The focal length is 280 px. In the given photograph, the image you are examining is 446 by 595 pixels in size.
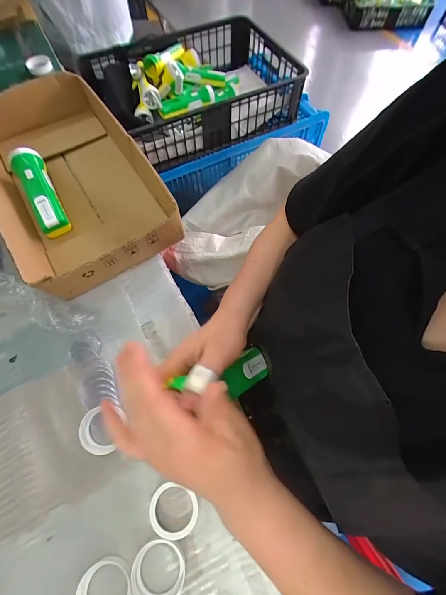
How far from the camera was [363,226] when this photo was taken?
221mm

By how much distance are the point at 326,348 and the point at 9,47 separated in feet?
3.507

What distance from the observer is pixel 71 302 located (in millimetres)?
412

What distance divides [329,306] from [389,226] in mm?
72

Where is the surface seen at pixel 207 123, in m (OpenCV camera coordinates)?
(-0.043, -0.477, 0.770)

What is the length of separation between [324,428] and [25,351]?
39.3 centimetres

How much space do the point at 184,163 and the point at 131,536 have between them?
83.1 cm

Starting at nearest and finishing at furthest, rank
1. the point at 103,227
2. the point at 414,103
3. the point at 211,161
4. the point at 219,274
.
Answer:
the point at 414,103
the point at 103,227
the point at 219,274
the point at 211,161

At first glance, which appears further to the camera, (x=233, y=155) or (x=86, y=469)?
(x=233, y=155)

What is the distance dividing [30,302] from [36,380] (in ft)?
0.353

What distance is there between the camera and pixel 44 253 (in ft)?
1.462

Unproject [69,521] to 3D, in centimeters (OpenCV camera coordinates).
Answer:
(-17.0, 24.7, 30.9)

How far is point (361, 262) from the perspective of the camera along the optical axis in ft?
0.696

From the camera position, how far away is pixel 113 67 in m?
0.813

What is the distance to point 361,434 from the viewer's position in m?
0.186

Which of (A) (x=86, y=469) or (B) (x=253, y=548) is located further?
(A) (x=86, y=469)

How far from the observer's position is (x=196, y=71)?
85.9cm

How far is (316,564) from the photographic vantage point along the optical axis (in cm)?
20.7

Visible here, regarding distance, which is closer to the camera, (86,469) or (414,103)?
(414,103)

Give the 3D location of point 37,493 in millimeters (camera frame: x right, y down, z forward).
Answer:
(-211, 223, 319)

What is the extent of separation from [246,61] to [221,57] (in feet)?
0.298

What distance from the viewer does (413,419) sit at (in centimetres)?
16.5

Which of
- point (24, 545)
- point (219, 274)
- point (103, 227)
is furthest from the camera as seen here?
point (219, 274)
